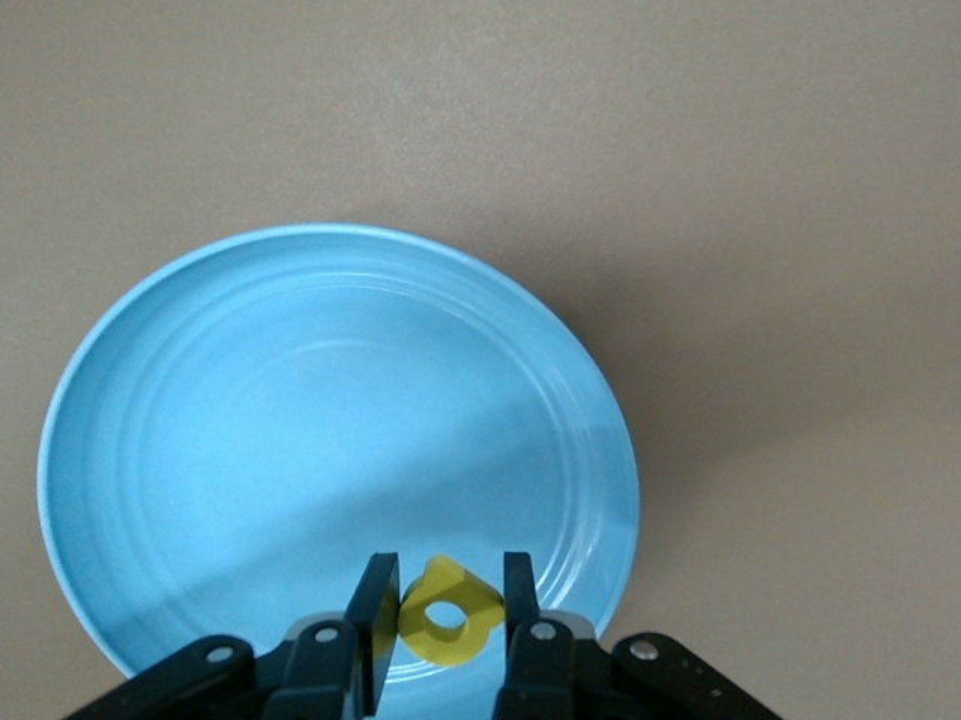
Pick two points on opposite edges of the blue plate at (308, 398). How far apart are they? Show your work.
Real span ≈ 18.6 cm
Opposite edges: (40, 466), (618, 411)
Apparent span = √((618 − 40)² + (466 − 411)²) = 581 px
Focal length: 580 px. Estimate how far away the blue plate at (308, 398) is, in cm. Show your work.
Depth = focal length × real span / apparent span = 580 × 18.6 / 581 = 18.6 cm
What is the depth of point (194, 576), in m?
0.218
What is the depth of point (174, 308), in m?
0.188
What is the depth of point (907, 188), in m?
0.200
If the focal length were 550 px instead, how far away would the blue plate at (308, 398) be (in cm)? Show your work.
Depth = focal length × real span / apparent span = 550 × 18.6 / 581 = 17.6 cm
